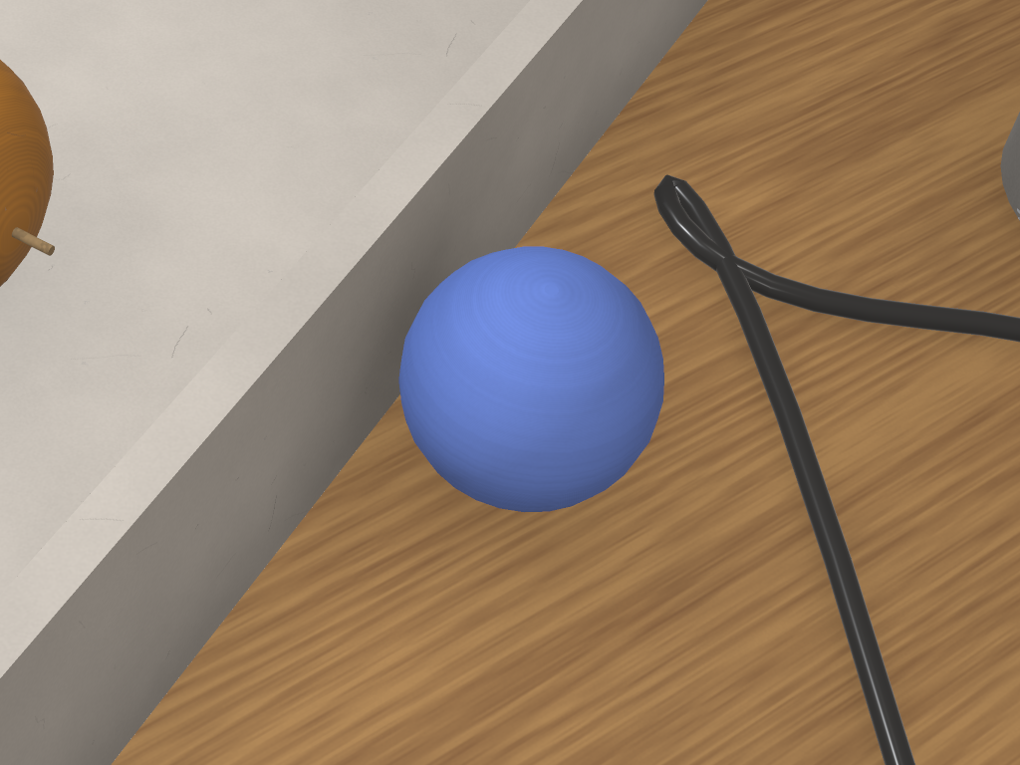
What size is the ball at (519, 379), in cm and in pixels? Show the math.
Real span ≈ 6.0 cm
Endpoints: (398, 379), (663, 379)
Span in pixels = 663 − 398 = 265 px
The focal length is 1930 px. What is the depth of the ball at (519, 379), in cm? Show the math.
Distance from the camera = focal length × real span ÷ span in pixels = 1930 × 6.0 ÷ 265 = 43.7 cm
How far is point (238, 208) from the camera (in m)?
0.508
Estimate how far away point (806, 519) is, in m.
0.471
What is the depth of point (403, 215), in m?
0.417
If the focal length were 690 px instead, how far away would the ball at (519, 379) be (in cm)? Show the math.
Distance from the camera = focal length × real span ÷ span in pixels = 690 × 6.0 ÷ 265 = 15.6 cm
